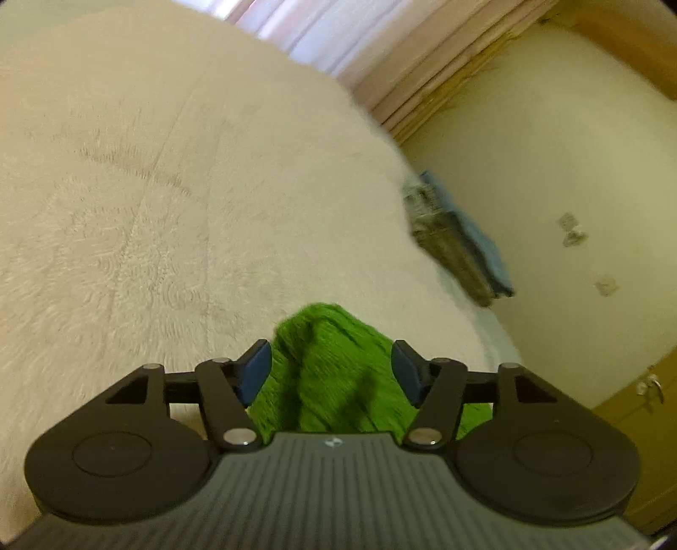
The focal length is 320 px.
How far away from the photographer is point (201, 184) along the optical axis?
0.281 m

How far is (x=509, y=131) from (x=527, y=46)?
771 millimetres

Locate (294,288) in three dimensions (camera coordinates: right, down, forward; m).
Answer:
(-0.036, 0.014, 0.297)

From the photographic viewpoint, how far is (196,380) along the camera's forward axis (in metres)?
0.087

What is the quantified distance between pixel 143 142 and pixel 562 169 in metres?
1.809

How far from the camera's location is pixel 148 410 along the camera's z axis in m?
0.063

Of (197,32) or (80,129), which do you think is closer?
(80,129)

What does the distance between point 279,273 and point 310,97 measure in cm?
68.1

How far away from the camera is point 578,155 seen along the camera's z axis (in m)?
1.237

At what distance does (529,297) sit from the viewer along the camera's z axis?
1.368 metres

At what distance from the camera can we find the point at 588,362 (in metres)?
1.099

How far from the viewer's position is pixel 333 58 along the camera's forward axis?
140.7cm

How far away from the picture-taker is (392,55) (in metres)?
1.469

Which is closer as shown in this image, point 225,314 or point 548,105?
point 225,314

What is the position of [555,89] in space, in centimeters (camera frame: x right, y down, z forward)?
(133.9, -111.1, 131.0)

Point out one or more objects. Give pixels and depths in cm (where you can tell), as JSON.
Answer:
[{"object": "bed", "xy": [127, 191], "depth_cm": 20.5}, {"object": "cream wall", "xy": [550, 148], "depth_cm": 134.6}, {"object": "yellow-brown cabinet door", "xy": [652, 406]}]

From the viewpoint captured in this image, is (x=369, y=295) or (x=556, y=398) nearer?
(x=556, y=398)

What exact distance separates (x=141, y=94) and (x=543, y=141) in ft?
6.110
